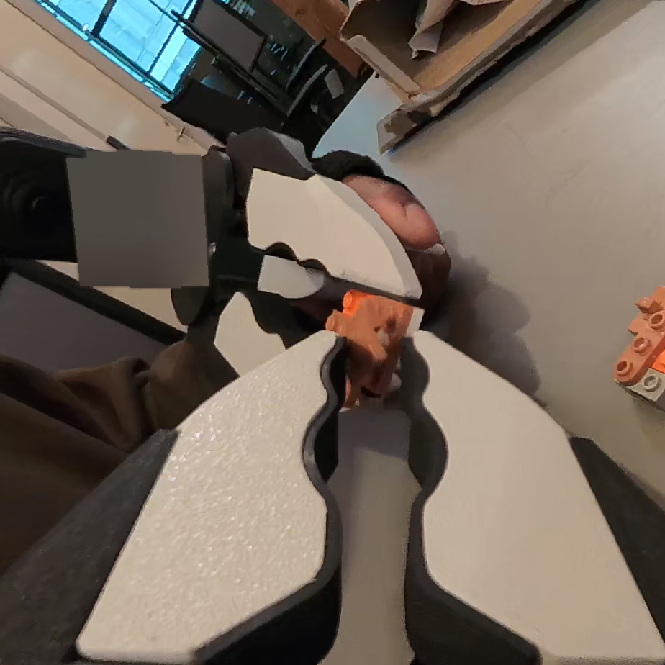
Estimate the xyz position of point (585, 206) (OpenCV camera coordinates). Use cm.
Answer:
(10.5, -5.0, 23.4)

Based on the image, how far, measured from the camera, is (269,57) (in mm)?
3340

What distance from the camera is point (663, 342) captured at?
15.4cm

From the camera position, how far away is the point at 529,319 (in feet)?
0.739

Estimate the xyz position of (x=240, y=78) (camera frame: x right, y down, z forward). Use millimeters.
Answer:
(-230, -666, 1626)

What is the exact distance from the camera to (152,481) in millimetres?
86

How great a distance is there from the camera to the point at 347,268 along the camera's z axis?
0.166 meters

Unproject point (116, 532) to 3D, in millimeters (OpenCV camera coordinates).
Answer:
(-28, 27, 78)

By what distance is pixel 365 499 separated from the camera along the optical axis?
0.251 metres

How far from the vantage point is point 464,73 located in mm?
372

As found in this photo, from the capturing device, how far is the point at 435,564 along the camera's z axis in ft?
0.233

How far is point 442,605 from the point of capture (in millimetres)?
66
